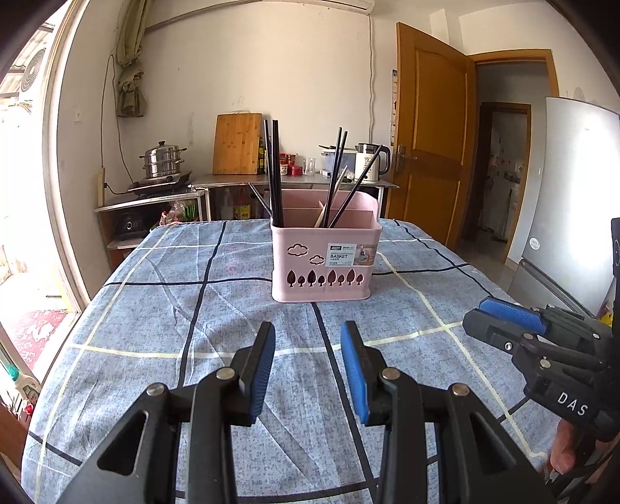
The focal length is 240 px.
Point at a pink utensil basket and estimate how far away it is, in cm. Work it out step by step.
Pixel: (317, 263)
Edge pixels: (272, 245), (377, 245)
Size in the image = 377 - 272 = 105 px
True size ≈ 13.7 cm
Depth = focal length · true size / size in the image = 240 · 13.7 / 105 = 31.3 cm
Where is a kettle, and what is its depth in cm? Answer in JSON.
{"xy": [367, 151], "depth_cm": 121.8}
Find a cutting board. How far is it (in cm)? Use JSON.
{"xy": [237, 132], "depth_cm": 135.4}
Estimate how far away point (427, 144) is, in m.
1.317
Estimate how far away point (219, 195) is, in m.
1.433
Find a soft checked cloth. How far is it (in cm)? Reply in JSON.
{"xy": [188, 298], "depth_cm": 31.5}
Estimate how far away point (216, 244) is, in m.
0.492
